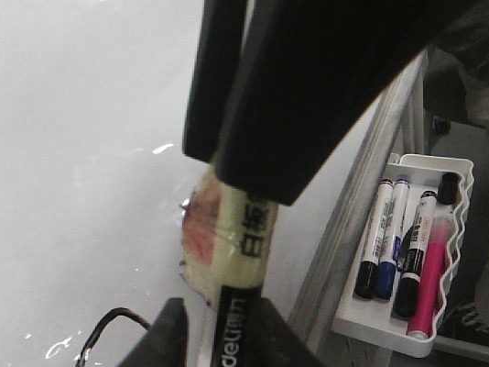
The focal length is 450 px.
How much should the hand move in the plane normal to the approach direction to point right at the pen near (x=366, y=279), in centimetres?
right by 14.9 centimetres; down by 15.2 centimetres
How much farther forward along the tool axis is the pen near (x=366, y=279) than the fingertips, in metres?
~0.285 metres
